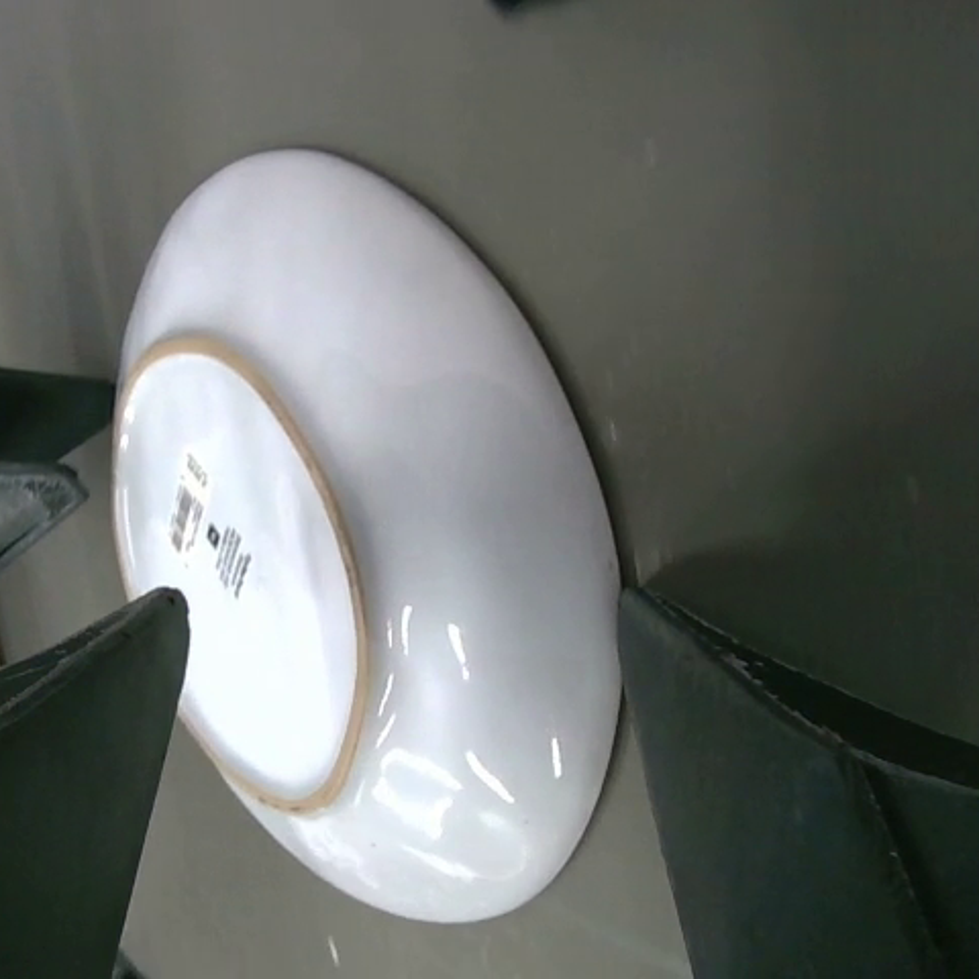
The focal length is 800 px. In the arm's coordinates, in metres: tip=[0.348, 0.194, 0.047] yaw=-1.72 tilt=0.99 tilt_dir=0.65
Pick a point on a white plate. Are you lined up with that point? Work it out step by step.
White plate: at (355, 474)
Where the gripper would land, going straight down: (447, 589)
Offset right in the picture ~ -0.021 m
Offset up in the picture ~ 0.020 m
Picture right, in the arm's axes = (cos(yaw), sin(yaw)) = (cos(-1.72), sin(-1.72)) = (-0.149, -0.989)
Picture up, in the arm's axes = (-sin(yaw), cos(yaw)) = (0.989, -0.149)
Move = offset right * picture right + offset up * picture up = -0.021 * (-0.149, -0.989) + 0.020 * (0.989, -0.149) = (0.023, 0.018) m
New position = tip + move = (0.348, 0.194) + (0.023, 0.018) = (0.371, 0.212) m
Length of the move = sqrt(0.023**2 + 0.018**2) = 0.029 m
Lined up (within 0.02 m)? 0.029 >= 0.02, so no
